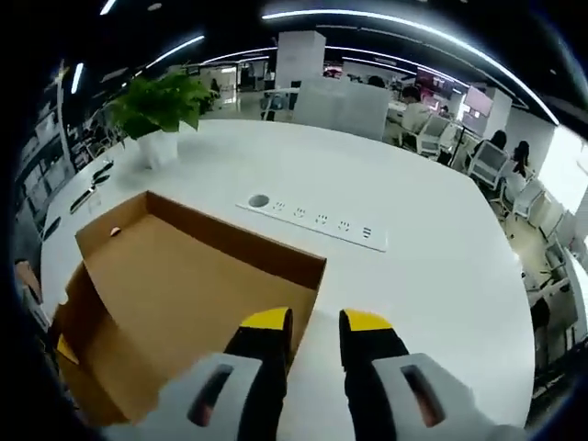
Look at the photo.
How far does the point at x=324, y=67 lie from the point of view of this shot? 370.6 cm.
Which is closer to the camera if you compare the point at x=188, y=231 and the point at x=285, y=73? The point at x=188, y=231.
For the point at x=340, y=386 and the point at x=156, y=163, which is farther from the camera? The point at x=156, y=163.
